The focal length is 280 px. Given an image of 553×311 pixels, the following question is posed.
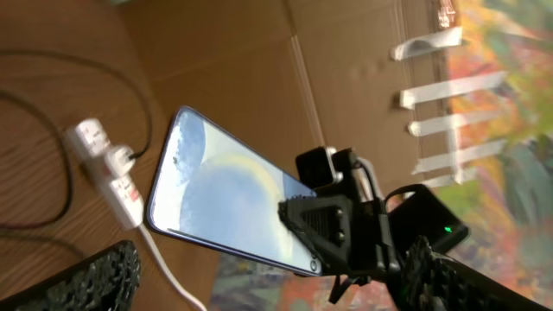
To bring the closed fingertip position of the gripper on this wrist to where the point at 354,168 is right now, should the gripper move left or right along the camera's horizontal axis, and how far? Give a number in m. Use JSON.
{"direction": "right", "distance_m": 0.083}

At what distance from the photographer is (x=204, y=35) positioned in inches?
31.27

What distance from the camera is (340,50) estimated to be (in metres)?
0.813

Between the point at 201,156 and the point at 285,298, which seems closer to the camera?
the point at 201,156

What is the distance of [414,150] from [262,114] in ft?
1.695

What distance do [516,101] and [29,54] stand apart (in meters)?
1.237

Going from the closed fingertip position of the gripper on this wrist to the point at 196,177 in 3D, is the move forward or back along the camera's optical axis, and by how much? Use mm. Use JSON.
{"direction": "forward", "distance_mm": 57}

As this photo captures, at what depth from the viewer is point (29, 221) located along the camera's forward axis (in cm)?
34.8

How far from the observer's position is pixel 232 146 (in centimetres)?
18.3

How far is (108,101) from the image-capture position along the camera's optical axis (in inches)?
23.27

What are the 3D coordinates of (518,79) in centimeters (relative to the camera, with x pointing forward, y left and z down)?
(86.7, -75.4, -23.8)

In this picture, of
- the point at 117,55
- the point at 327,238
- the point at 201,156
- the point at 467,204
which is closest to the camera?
the point at 201,156

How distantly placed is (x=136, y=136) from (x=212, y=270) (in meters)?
0.455

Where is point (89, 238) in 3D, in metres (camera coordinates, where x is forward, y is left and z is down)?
(0.430, 0.291, 0.128)

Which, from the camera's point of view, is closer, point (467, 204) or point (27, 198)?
point (27, 198)

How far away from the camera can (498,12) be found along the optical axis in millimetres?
795

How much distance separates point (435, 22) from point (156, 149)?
850 millimetres

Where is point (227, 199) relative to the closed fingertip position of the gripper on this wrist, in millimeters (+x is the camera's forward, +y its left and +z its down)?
(73, 29, -7)

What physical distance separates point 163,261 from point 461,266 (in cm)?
64.5

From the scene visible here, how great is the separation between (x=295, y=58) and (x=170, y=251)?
2.016 feet

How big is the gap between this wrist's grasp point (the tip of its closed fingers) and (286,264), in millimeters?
111

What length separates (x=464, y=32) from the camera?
0.809 metres

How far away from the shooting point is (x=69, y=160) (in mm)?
439

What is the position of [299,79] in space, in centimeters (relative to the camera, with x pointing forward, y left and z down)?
(83.8, -6.6, -22.7)

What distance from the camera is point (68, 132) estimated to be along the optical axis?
44.6cm

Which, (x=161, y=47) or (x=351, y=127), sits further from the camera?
(x=351, y=127)

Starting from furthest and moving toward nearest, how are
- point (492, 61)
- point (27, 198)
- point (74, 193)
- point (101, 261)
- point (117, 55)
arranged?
point (492, 61) > point (117, 55) > point (74, 193) > point (27, 198) > point (101, 261)
